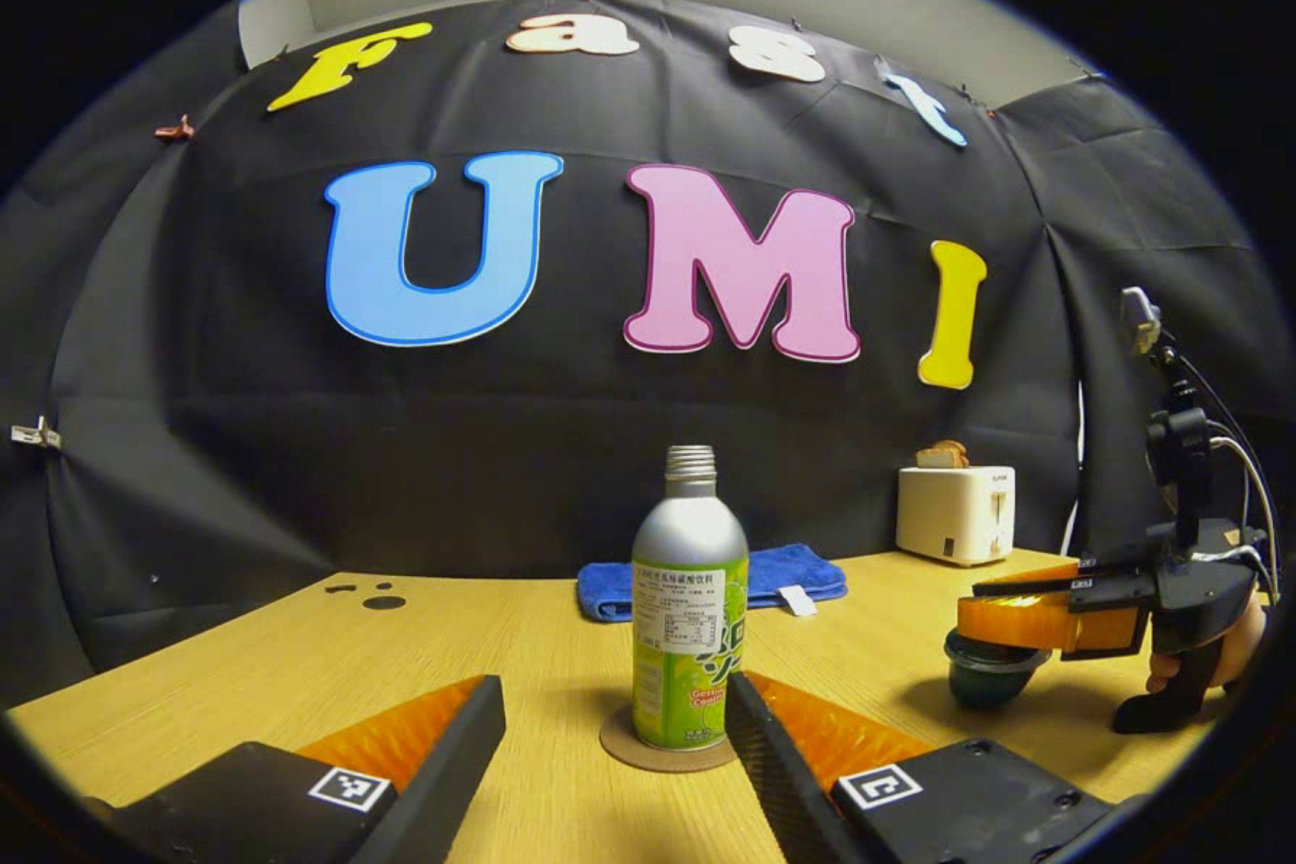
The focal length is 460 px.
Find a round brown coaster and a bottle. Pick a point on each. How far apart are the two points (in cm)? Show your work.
Round brown coaster: pixel (630, 750), depth ≈ 21.5 cm
Bottle: pixel (688, 543), depth ≈ 20.2 cm
Gap across the image ≈ 14.4 cm
Depth gap = 21.5 − 20.2 = 1.3 cm
Straight-line distance = √(gap across the image² + depth gap²) = √(14.4² + 1.3²) = 14.5 cm
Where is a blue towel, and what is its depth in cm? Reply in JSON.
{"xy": [791, 565], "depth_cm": 57.5}
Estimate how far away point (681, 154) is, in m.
0.47
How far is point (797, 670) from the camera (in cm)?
31.5
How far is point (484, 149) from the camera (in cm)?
44.2
